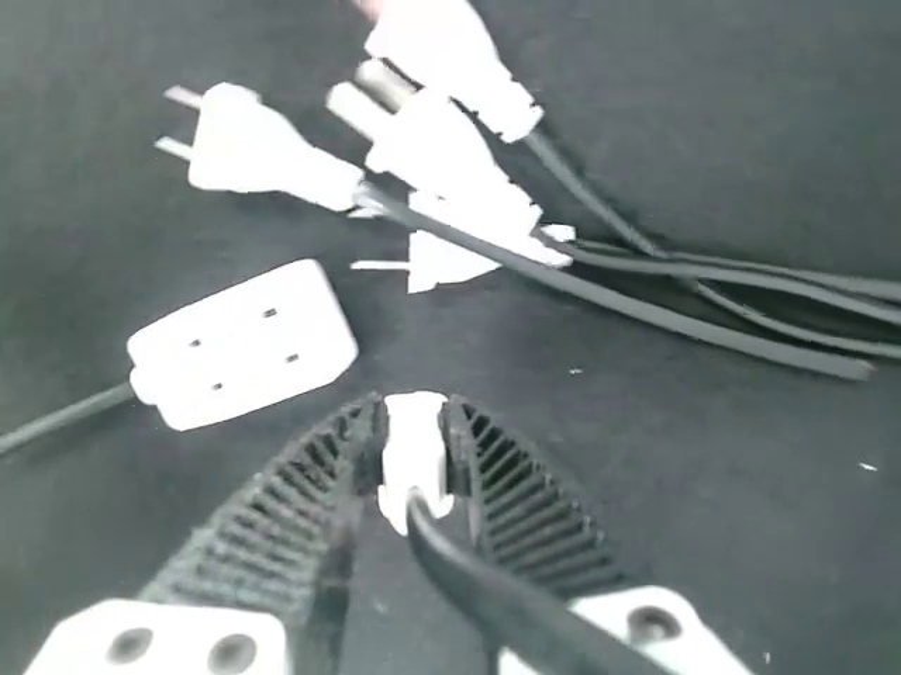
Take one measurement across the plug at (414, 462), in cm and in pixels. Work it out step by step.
Physical span ~ 1.2 cm
Endpoints: (382, 465), (446, 461)
Apparent span = sqrt((446 - 382)**2 + (465 - 461)**2) = 64 px
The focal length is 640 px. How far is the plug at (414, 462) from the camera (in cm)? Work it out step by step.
Distance = focal length * physical span / apparent span = 640 * 1.2 / 64 = 12.0 cm
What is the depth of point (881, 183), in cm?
15.1
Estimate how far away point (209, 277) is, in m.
0.171
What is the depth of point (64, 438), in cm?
18.6
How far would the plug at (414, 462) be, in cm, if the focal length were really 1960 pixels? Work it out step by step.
Distance = focal length * physical span / apparent span = 1960 * 1.2 / 64 = 36.8 cm
